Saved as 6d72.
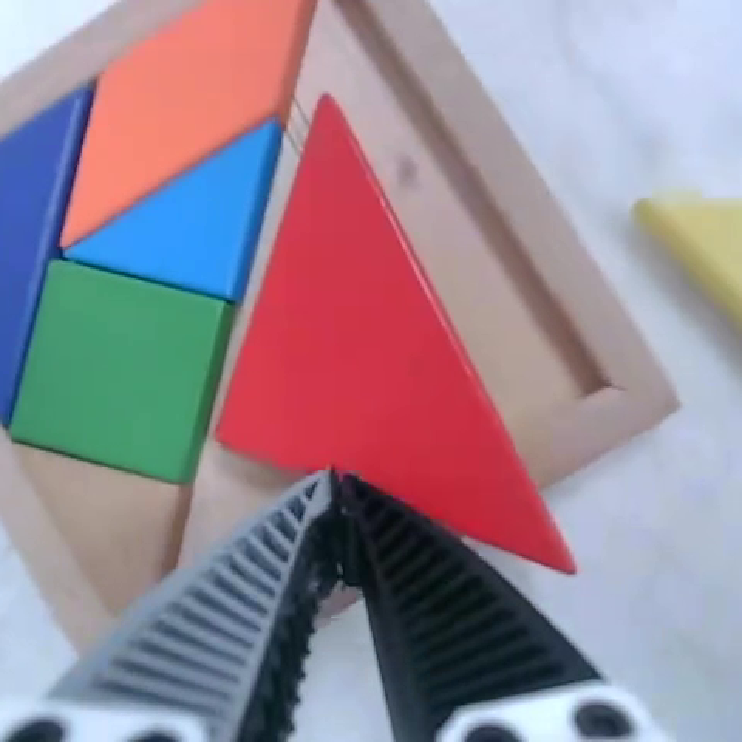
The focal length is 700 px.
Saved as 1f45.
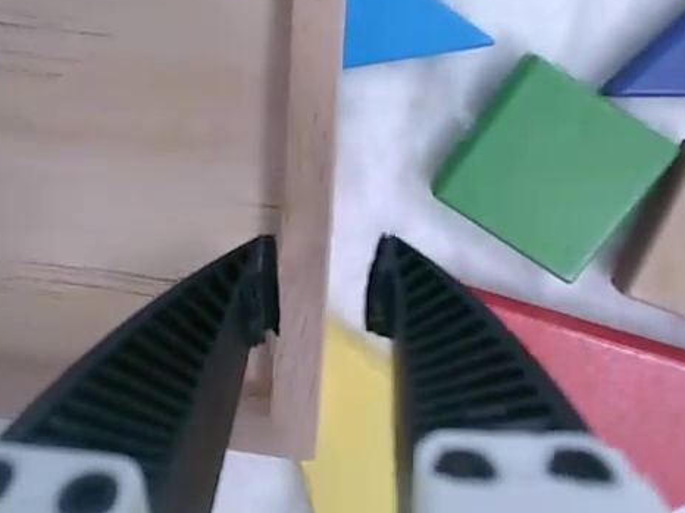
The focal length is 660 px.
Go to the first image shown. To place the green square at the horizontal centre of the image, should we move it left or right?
Right
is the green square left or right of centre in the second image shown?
Right
